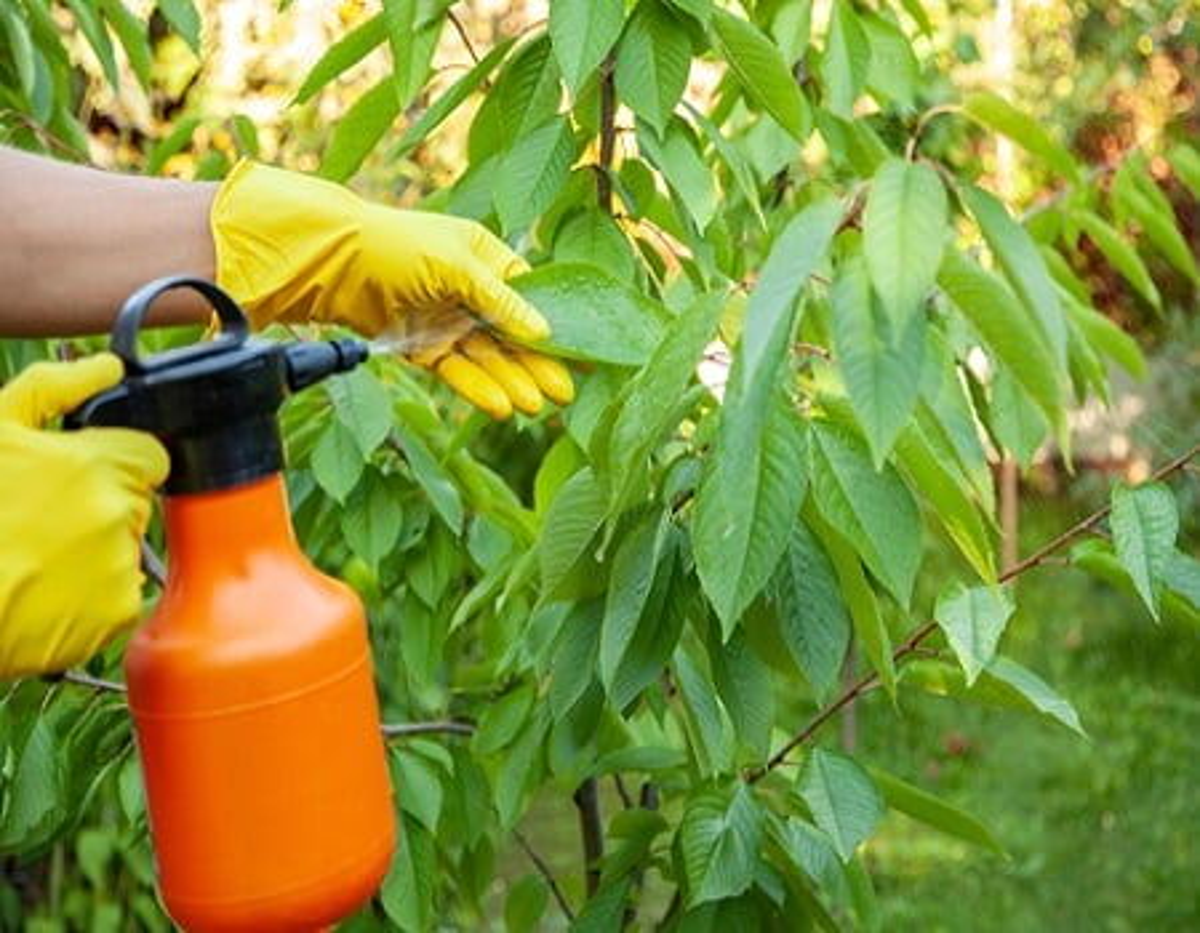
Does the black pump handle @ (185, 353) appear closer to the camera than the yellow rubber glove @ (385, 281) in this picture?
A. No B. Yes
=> B. Yes
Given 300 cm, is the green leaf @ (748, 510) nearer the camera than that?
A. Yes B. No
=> A. Yes
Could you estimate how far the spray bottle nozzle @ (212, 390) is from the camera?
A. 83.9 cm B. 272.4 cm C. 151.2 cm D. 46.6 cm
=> C. 151.2 cm
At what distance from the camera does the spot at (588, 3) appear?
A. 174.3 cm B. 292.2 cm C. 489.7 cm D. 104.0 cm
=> A. 174.3 cm
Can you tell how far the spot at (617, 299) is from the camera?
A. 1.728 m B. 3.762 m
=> A. 1.728 m
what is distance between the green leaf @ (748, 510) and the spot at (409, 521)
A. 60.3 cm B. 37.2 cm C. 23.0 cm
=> A. 60.3 cm
